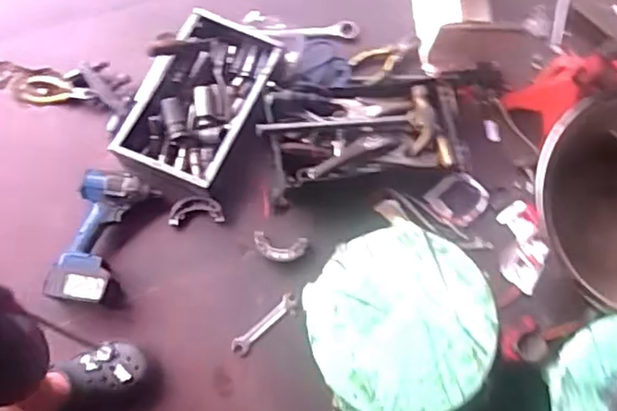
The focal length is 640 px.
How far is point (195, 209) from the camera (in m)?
1.229
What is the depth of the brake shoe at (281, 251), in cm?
124.2
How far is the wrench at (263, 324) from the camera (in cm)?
120.1
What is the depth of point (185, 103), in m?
1.286
